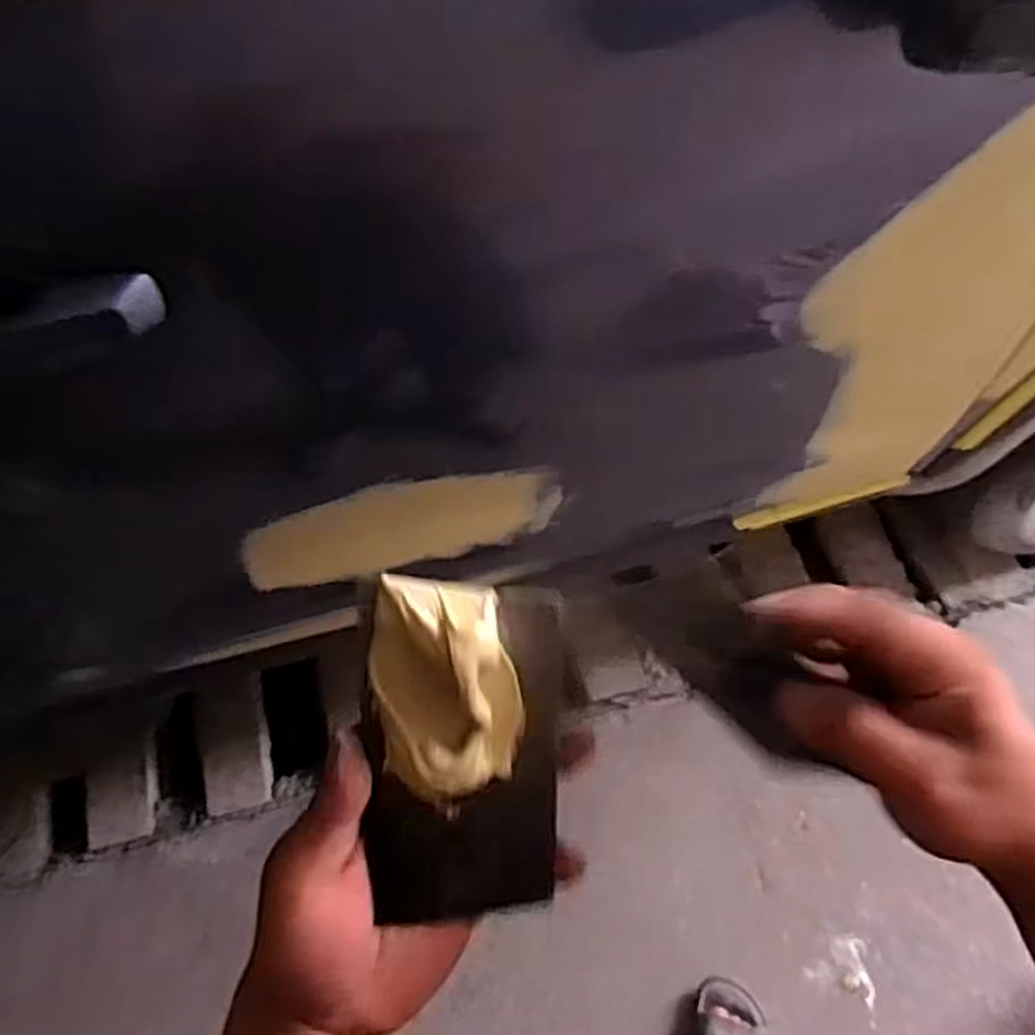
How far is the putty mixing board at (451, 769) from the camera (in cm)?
31.5
